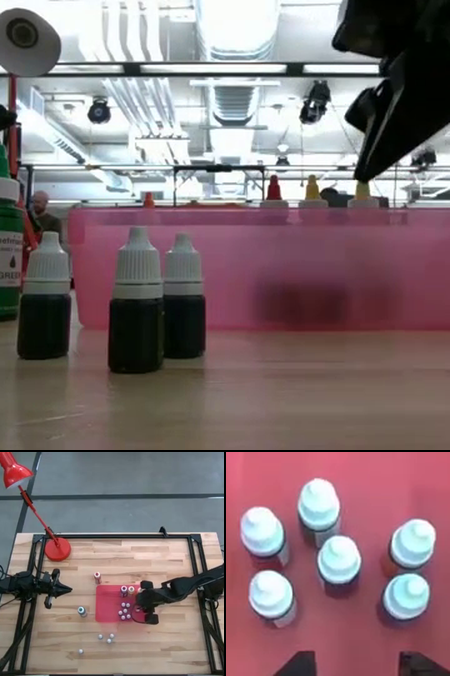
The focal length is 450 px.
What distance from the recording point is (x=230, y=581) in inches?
8.61

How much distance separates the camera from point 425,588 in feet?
0.58

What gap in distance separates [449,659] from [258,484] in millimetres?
129

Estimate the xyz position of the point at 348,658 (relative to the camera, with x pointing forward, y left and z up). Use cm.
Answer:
(20.9, -0.5, -4.5)

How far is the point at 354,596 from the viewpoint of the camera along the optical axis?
21.9cm

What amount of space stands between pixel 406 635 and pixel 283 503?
0.09 metres

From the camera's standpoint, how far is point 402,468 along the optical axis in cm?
24.1

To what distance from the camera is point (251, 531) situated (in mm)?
181

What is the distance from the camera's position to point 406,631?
8.42 inches

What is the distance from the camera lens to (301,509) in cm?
19.5

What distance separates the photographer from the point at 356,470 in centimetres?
23.9

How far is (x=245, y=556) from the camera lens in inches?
8.78

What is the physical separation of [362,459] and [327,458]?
0.02 meters

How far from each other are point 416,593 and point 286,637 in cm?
7.0

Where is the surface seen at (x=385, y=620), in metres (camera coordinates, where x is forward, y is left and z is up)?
(0.215, -0.022, -0.027)

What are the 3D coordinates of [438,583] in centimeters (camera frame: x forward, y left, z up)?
(22.2, -4.9, -1.0)
